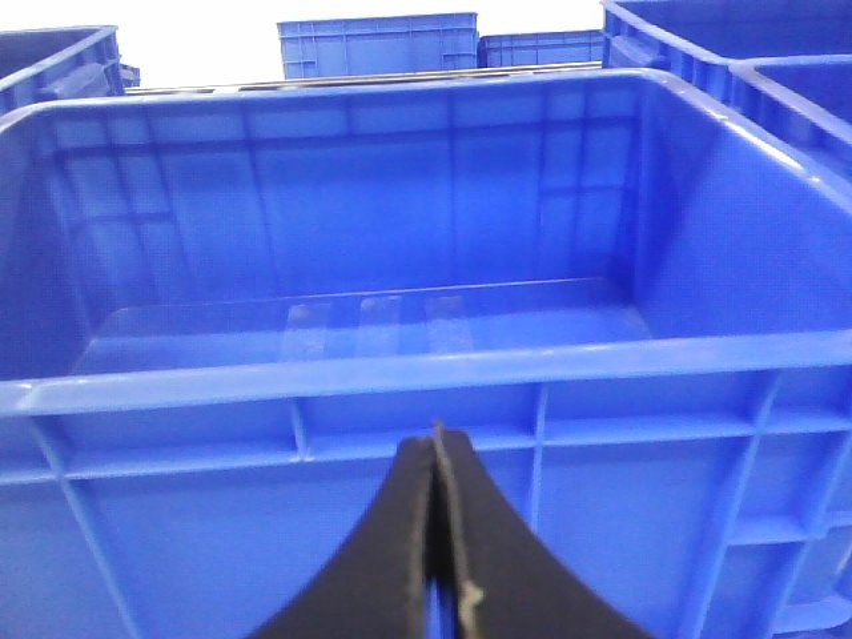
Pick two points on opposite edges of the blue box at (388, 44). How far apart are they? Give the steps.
Real size ≈ 30.5 cm
Edges: (282, 50), (476, 40)
Apparent size = √((476 - 282)² + (50 - 40)²) = 194 px
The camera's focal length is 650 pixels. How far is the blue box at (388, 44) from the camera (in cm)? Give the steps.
Distance from the camera = focal length · real size / apparent size = 650 · 30.5 / 194 = 102.2 cm
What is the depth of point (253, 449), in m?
0.177
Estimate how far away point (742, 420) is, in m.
0.180
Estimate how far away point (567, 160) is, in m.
0.444
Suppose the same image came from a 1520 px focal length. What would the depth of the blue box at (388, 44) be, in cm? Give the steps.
Distance from the camera = focal length · real size / apparent size = 1520 · 30.5 / 194 = 239.0 cm
